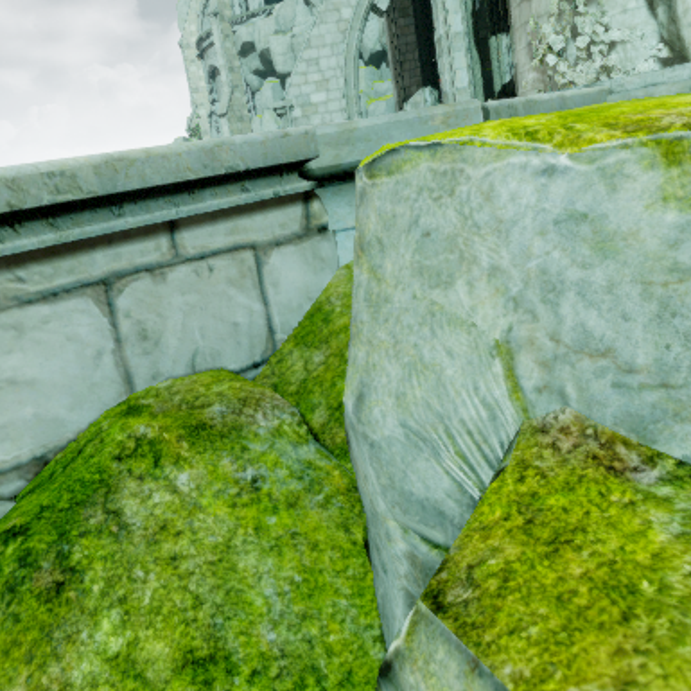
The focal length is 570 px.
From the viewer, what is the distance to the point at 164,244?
8.50 feet

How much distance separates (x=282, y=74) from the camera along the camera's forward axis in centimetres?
3386

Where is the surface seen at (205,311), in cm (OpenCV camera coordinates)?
(-71, -18, 281)

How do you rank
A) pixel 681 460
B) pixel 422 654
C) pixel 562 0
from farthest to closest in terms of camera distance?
pixel 562 0, pixel 681 460, pixel 422 654

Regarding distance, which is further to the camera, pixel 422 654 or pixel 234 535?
pixel 234 535

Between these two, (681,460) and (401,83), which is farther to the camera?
(401,83)

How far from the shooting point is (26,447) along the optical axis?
7.66ft

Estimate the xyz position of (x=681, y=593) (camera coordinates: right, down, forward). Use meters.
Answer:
(0.47, 0.35, 0.93)

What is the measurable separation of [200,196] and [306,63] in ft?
48.4

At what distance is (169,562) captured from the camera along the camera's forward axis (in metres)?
2.04

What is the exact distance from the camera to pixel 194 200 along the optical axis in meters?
2.63

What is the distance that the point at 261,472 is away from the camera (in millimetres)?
2380

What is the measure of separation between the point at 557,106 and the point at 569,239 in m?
3.79

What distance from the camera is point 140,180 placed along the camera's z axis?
2357 mm

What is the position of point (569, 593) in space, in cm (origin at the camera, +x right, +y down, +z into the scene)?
(33, 36, 96)

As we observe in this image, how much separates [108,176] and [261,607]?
1.75 m

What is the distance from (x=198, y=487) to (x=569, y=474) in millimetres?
1501

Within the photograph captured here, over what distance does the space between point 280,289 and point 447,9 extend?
51.7ft

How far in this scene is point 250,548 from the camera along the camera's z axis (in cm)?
217

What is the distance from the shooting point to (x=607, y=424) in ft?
4.12

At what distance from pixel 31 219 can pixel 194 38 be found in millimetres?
46035

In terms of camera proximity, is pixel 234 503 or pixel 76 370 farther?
pixel 76 370

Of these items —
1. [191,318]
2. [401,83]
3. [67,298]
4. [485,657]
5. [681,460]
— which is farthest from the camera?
[401,83]
